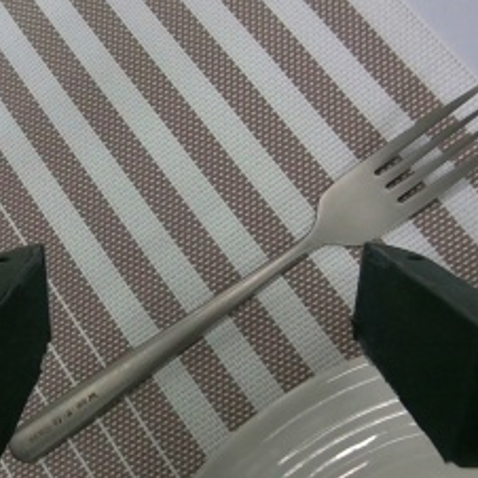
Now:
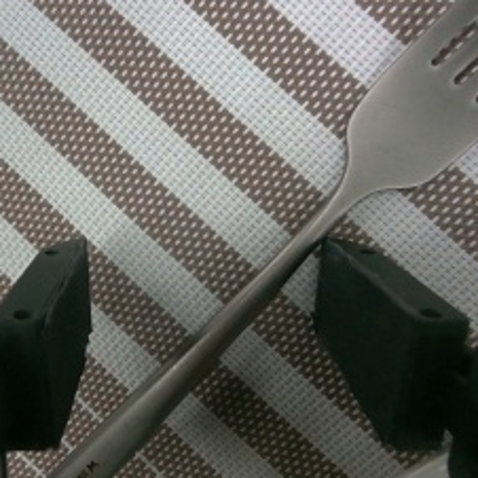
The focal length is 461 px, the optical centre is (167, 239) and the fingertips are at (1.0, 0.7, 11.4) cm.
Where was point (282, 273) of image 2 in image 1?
[258, 284]
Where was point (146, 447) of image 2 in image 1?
[131, 397]
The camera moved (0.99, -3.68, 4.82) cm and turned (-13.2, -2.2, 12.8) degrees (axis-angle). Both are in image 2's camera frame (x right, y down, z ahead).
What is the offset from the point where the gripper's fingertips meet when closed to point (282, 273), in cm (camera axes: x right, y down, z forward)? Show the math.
Same point in image 1: (258, 284)
Lens distortion: small
Without the rotation = (258, 284) rotated by (13.2, 2.2, -12.8) degrees = (273, 154)
Parallax in y = 154 − 273 = -119 px
Pixels from centre = 154 − 239 = -85 px
Depth = (focal length × move down − pixels from centre × move ahead) ÷ parallax = (461 × (-3.68) − (-85) × 4.82) ÷ (-119) = (-1696.48 − (-409.7)) ÷ (-119) = -1286.78 ÷ (-119) = 10.8 cm
Right of the camera = (x − centre x) × depth ÷ focal length = (282 − 167) × 10.8 ÷ 461 = 2.7 cm
Down from the camera = (y − centre y) × depth ÷ focal length = (273 − 239) × 10.8 ÷ 461 = 0.8 cm
Offset = (right, down, depth) − fingertips = (2.7, 0.8, 10.8) − (1.0, 0.7, 11.4) = (1.7, 0.1, -0.6) cm
Between the fingers? yes
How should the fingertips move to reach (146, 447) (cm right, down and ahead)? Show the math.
Same point in image 1: (131, 397)
Lens distortion: small
Without the rotation = (131, 397) rotated by (13.2, 2.2, -12.8) degrees = (173, 288)
Parallax in y = 288 − 447 = -159 px
Pixels from centre = 288 − 239 = 49 px
Depth = (focal length × move down − pixels from centre × move ahead) ÷ parallax = (461 × (-3.68) − 49 × 4.82) ÷ (-159) = (-1696.48 − 236.18) ÷ (-159) = -1932.66 ÷ (-159) = 12.2 cm
Right of the camera = (x − centre x) × depth ÷ focal length = (146 − 167) × 12.2 ÷ 461 = -0.6 cm
Down from the camera = (y − centre y) × depth ÷ focal length = (447 − 239) × 12.2 ÷ 461 = 5.5 cm
Offset = (right, down, depth) − fingertips = (-0.6, 5.5, 12.2) − (1.0, 0.7, 11.4) = (-1.6, 4.8, 0.8) cm
Between the fingers? no
